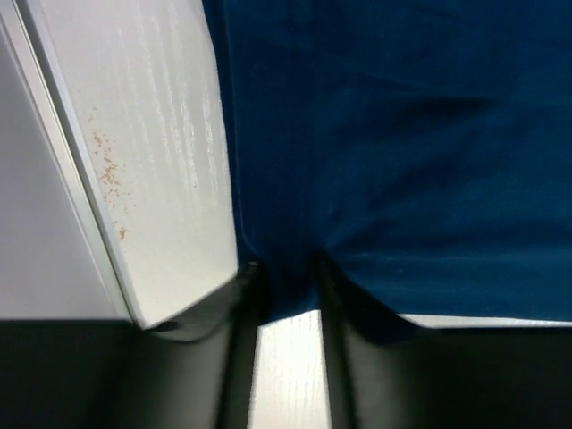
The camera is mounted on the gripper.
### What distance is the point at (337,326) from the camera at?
Around 0.078 m

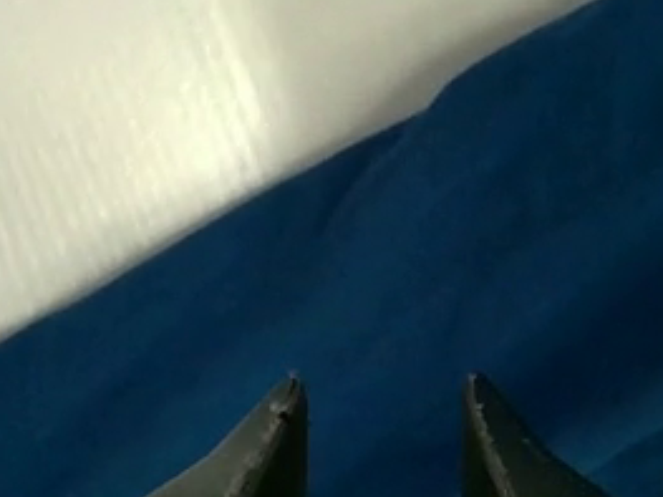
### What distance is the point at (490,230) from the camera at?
Around 0.205 m

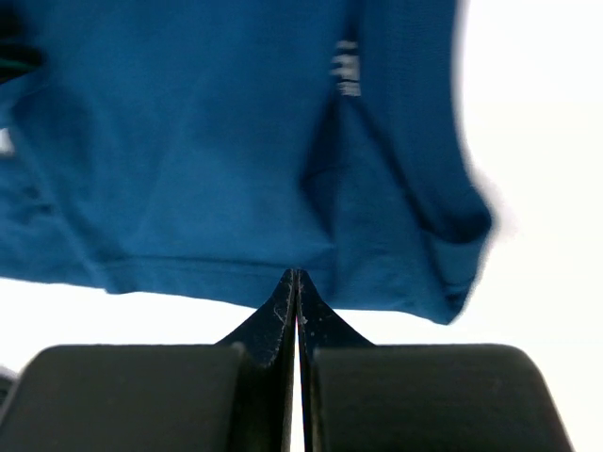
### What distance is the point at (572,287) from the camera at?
Around 0.153 m

